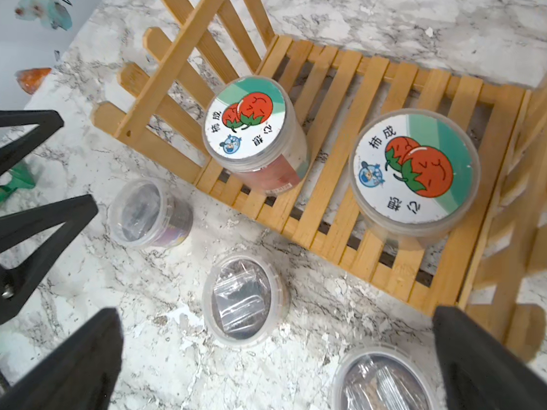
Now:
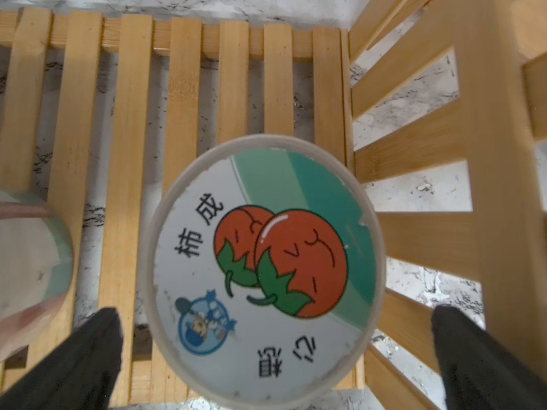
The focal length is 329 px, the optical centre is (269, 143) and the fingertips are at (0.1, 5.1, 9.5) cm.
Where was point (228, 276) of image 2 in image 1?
[388, 162]
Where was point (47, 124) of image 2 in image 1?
[316, 104]
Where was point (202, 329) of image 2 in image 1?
[368, 177]
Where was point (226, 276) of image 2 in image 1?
[387, 162]
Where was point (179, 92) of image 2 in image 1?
[390, 104]
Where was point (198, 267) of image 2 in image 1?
[376, 153]
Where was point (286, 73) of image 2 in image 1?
[468, 109]
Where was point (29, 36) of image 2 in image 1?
[323, 59]
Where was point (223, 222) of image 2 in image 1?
[393, 139]
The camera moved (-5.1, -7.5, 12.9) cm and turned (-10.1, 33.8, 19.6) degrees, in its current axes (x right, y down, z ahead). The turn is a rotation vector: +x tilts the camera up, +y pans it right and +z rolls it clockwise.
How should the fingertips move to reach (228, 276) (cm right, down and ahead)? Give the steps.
Match in image 1: (388, 162)
Lens distortion: small
Without the rotation = (388, 162) rotated by (10.1, -33.8, -19.6) degrees = (180, 97)
Parallax in y = 97 - 276 = -179 px
Pixels from centre = 97 - 143 = -46 px
Depth = (focal length * move down - pixels from centre * move ahead) / parallax = (329 * (-7.5) - (-46) * 12.9) / (-179) = (-2467.5 - (-593.4)) / (-179) = -1874.1 / (-179) = 10.5 cm
Right of the camera ~ -1.3 cm
Down from the camera ~ 4.0 cm
From the fingertips = (right, down, depth) - fingertips = (-1.3, 4.0, 10.5) - (0.1, 5.1, 9.5) = (-1.4, -1.1, 1.0) cm
Between the fingers? maybe
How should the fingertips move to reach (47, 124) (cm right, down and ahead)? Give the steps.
Match in image 1: (316, 104)
Lens distortion: small
Without the rotation = (316, 104) rotated by (10.1, -33.8, -19.6) degrees = (81, 56)
Parallax in y = 56 - 124 = -68 px
Pixels from centre = 56 - 143 = -87 px
Depth = (focal length * move down - pixels from centre * move ahead) / parallax = (329 * (-7.5) - (-87) * 12.9) / (-68) = (-2467.5 - (-1122.3)) / (-68) = -1345.2 / (-68) = 19.8 cm
Right of the camera = (x - centre x) * depth / focal length = (47 - 269) * 19.8 / 329 = -13.4 cm
Down from the camera = (y - centre y) * depth / focal length = (124 - 143) * 19.8 / 329 = -1.1 cm
From the fingertips = (right, down, depth) - fingertips = (-13.4, -1.1, 19.8) - (0.1, 5.1, 9.5) = (-13.5, -6.2, 10.3) cm
Between the fingers? no
